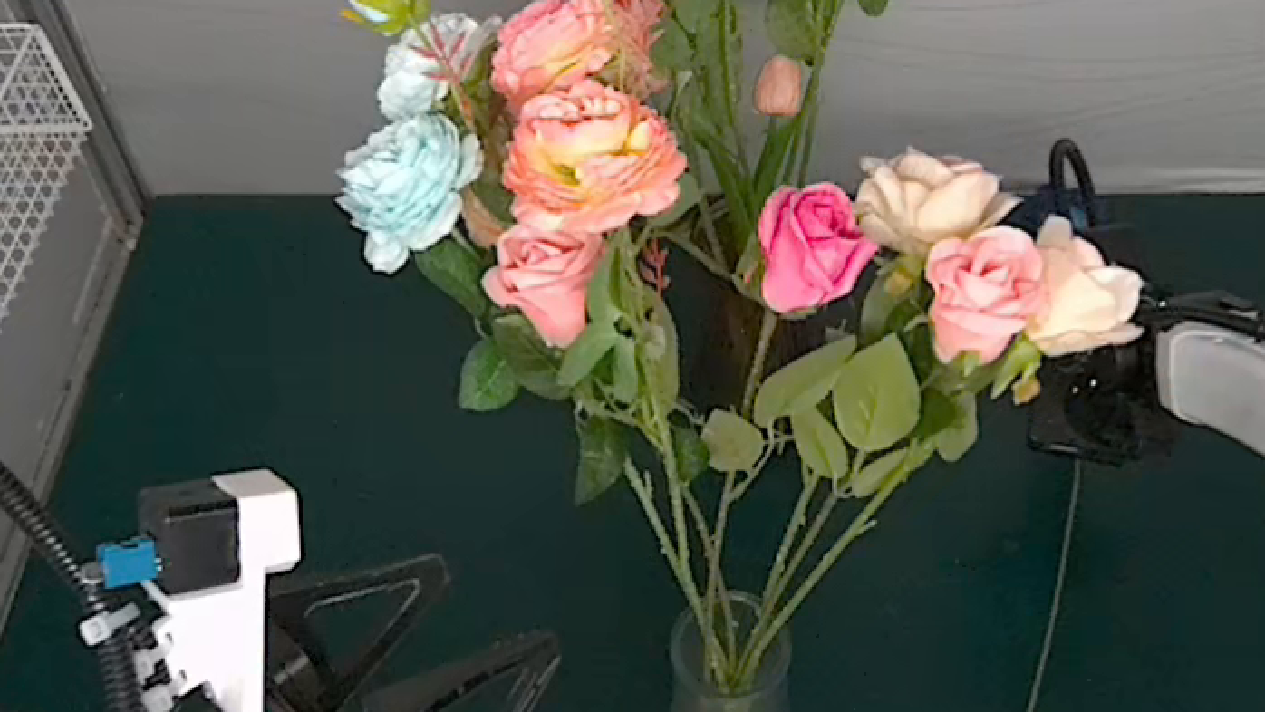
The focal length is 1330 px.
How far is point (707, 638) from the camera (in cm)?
74.9
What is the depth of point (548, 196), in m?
0.560
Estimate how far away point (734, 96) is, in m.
0.890
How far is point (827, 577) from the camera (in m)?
0.709
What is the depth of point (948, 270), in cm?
59.4
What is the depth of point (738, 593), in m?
0.745
